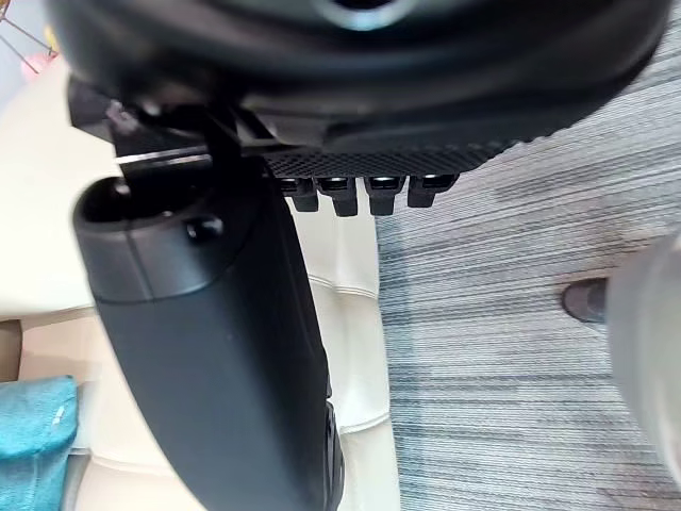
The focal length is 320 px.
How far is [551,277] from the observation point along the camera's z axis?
0.526m

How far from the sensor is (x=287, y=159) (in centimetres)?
6.5

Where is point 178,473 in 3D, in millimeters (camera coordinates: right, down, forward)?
(-33, 41, 62)

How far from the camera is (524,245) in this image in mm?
551

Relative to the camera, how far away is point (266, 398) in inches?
2.22

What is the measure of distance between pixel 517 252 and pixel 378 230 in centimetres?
26.5

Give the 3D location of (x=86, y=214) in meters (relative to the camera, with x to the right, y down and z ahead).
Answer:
(-0.039, -0.007, 0.048)

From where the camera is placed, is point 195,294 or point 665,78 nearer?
point 195,294

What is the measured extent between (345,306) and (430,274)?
0.678 feet

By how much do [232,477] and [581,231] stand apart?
0.610 m

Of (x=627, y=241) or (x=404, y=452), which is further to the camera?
(x=404, y=452)

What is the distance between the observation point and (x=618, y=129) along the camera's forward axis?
517 millimetres

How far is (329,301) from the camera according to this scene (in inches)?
17.84

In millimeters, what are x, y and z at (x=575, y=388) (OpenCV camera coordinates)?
(350, 198, 495)

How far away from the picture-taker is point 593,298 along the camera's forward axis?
455 mm

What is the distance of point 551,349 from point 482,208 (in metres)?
0.262

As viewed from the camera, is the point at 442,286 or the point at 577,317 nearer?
the point at 577,317

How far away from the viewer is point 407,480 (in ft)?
1.905

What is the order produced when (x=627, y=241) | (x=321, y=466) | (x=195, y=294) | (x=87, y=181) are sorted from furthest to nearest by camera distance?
(x=627, y=241), (x=87, y=181), (x=321, y=466), (x=195, y=294)

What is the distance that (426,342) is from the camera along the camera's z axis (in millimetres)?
600

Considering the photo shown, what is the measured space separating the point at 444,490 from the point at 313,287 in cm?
43.6

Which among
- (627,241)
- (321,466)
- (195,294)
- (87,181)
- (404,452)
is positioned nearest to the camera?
(195,294)

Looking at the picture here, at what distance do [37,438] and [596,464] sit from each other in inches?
29.35
